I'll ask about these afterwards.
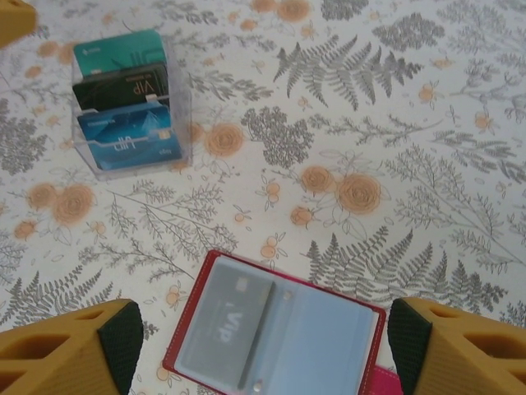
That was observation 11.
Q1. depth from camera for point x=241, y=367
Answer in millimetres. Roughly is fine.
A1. 254 millimetres

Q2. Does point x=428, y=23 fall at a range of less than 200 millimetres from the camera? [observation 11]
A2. no

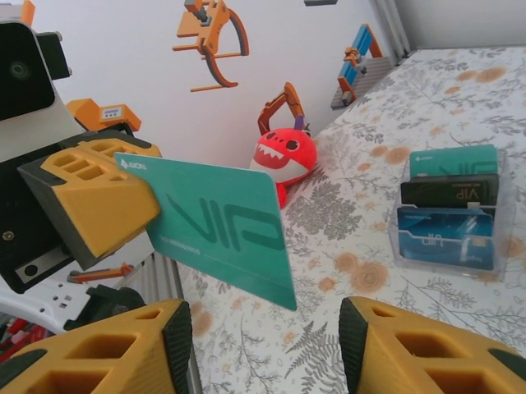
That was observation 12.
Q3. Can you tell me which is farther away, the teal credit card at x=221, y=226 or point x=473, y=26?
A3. point x=473, y=26

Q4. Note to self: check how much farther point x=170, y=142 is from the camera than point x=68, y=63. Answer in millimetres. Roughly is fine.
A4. 117 millimetres

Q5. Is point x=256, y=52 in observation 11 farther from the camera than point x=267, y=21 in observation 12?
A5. no

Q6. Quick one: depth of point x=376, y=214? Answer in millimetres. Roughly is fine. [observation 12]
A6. 454 millimetres

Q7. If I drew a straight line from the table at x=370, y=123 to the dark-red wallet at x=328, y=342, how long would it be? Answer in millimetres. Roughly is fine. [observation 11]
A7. 208 millimetres

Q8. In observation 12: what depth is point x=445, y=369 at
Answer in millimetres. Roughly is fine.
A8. 58 millimetres

